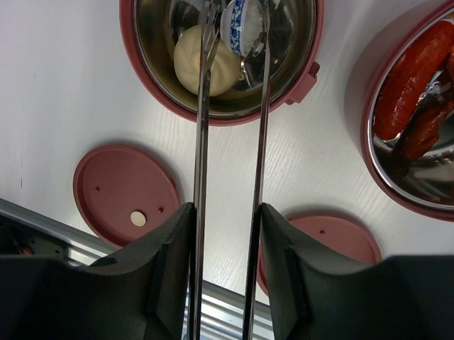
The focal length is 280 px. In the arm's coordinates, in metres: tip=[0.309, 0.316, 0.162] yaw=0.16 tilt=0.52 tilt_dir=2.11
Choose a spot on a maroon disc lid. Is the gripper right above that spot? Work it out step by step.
Maroon disc lid: at (125, 195)
Going straight down, the gripper lands at: (258, 136)
Error right in the image ≈ -0.162 m
Error up in the image ≈ -0.080 m
Image right, in the arm's axes = (cos(yaw), sin(yaw)) = (cos(0.16), sin(0.16)) = (0.987, 0.159)
Image up, in the arm's axes = (-sin(yaw), cos(yaw)) = (-0.159, 0.987)
Move = error right * image right + error up * image up = -0.162 * (0.987, 0.159) + (-0.080) * (-0.159, 0.987) = (-0.147, -0.105) m
Goal = tip + move = (0.309, 0.316) + (-0.147, -0.105) = (0.162, 0.211) m
Distance to move = sqrt((-0.147)^2 + (-0.105)^2) = 0.181 m
Lined up (within 0.02 m)? 0.181 >= 0.02, so no
